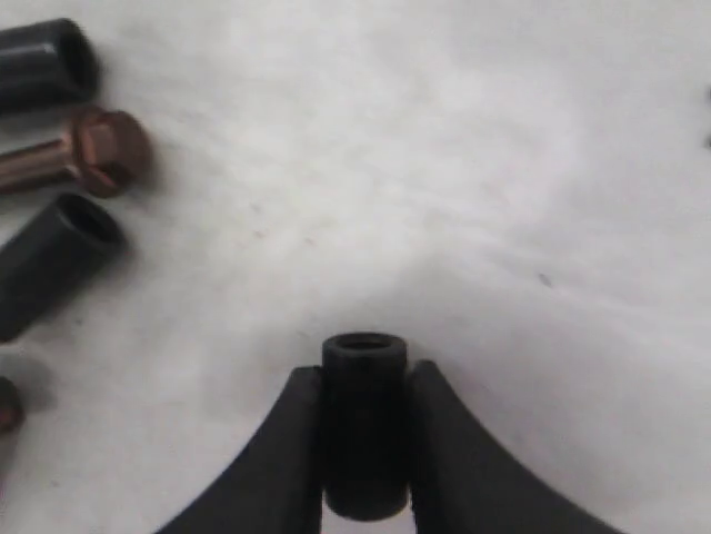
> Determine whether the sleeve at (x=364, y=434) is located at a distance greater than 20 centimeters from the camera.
no
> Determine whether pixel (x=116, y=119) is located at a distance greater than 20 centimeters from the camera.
no
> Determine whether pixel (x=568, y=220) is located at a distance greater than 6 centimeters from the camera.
yes
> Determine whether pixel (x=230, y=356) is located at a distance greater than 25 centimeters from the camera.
no
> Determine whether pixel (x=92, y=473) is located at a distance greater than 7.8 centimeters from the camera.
yes
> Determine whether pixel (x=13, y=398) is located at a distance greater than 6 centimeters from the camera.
yes
